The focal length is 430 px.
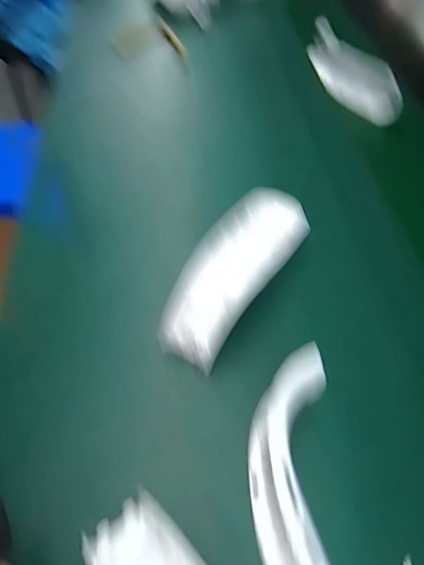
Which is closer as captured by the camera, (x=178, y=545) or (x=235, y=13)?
(x=178, y=545)

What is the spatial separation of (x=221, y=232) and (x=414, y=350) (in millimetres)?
573

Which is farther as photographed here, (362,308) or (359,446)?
(362,308)

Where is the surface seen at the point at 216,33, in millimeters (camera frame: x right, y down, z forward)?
(9, -433, 752)

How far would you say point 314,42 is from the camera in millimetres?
667

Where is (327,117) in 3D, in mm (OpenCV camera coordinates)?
(185, -264, 688)

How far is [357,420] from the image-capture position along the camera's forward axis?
75.4 centimetres

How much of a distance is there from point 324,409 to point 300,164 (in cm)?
44.2

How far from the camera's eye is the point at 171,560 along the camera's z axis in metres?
0.218

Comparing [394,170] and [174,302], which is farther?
[394,170]

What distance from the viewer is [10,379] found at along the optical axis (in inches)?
28.36

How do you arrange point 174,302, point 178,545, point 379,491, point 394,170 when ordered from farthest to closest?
point 394,170, point 379,491, point 174,302, point 178,545

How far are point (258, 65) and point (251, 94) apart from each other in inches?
1.95

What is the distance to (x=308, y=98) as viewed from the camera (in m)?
0.688

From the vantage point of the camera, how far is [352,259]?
798mm

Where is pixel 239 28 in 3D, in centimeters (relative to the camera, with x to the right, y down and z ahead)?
(4.9, -44.1, 75.0)

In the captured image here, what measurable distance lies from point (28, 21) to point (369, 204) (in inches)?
42.22

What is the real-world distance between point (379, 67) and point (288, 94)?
0.156 meters

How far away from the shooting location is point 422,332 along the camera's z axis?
770 mm

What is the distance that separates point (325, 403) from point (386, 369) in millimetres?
128

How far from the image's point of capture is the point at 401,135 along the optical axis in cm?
72.8

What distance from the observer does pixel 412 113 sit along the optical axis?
715mm

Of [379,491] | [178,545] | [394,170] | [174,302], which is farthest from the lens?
[394,170]
